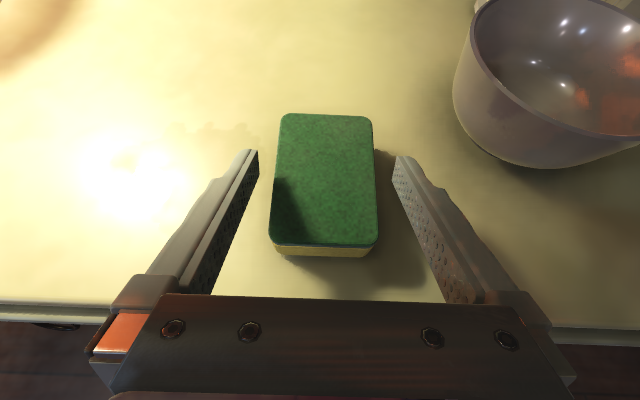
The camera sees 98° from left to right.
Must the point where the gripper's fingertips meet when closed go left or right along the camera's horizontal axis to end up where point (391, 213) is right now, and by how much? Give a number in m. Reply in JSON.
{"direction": "right", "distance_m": 0.048}

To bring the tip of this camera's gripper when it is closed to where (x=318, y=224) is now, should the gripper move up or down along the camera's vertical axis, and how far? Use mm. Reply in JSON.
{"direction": "down", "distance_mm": 35}

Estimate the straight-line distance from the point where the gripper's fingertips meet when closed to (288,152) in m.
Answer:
0.030

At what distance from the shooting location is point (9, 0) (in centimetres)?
28.3

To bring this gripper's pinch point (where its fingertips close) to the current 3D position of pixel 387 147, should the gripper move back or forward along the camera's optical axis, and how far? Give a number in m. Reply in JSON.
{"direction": "forward", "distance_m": 0.057}

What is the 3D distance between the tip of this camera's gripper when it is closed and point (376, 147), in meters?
0.074

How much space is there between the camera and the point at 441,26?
11.40 inches

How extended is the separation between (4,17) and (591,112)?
533 millimetres

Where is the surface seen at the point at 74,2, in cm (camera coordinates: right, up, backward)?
(-25.2, 20.3, -28.5)

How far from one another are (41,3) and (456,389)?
17.78 inches

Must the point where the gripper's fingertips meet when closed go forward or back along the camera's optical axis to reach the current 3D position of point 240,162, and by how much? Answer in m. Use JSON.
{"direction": "back", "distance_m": 0.023}

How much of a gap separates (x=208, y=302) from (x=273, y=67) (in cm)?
24.5

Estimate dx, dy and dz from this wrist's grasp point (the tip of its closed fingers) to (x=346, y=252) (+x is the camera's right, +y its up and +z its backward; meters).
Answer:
(0.012, -0.053, -0.005)

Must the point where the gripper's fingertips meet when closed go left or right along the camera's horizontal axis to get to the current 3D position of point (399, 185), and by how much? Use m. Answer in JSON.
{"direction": "right", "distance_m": 0.040}

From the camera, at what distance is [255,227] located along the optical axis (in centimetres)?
19.3

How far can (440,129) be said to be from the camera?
234mm

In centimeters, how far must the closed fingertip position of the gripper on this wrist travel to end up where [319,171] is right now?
1.0

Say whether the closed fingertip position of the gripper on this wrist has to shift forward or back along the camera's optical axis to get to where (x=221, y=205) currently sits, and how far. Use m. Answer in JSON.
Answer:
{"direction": "back", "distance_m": 0.056}

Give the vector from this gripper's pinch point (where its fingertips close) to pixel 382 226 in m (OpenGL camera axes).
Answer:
(0.040, -0.040, -0.029)

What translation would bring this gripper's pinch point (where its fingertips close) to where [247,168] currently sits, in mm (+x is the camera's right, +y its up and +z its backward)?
(-41, -5, 27)
